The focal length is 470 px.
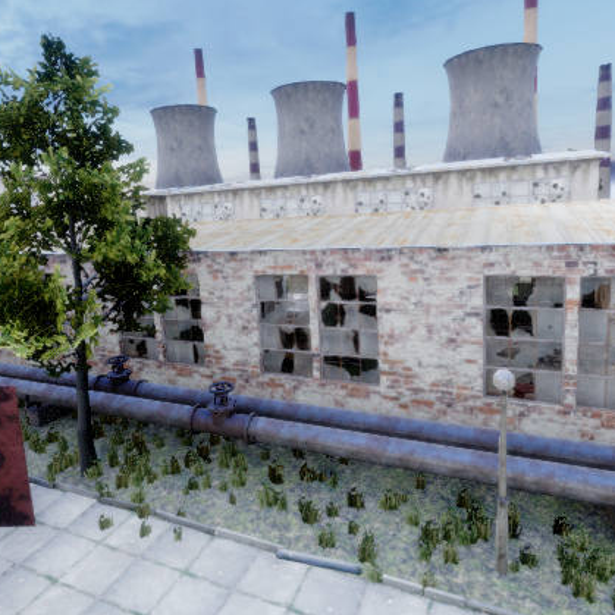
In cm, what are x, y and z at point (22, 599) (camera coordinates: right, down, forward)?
(-479, 487, 784)

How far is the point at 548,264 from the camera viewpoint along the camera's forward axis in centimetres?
1118

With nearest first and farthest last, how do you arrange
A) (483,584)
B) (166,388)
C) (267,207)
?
(483,584) < (166,388) < (267,207)

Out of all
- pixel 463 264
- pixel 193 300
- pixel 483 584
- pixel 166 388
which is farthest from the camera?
pixel 193 300

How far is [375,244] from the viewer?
498 inches

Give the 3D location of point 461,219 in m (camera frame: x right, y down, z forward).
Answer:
(4.75, -2.80, 14.95)

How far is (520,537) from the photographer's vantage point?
30.1 ft

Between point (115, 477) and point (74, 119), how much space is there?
839 centimetres

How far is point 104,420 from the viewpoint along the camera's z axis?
14.2 m

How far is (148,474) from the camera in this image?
1103cm

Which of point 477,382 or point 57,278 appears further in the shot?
point 477,382

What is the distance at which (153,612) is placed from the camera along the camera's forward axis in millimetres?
7597

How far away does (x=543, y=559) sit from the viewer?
8648mm

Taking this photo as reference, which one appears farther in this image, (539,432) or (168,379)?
(168,379)

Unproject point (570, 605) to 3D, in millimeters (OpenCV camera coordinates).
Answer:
(3916, 4459, 7746)

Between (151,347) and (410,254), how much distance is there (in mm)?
12591

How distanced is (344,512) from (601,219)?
392 inches

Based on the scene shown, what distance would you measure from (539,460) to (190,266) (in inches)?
417

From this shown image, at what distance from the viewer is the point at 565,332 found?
11.4 meters

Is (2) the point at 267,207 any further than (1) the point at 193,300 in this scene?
Yes

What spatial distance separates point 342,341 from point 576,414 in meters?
10.8

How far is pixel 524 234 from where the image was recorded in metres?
12.1

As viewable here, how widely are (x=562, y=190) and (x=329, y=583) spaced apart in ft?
149
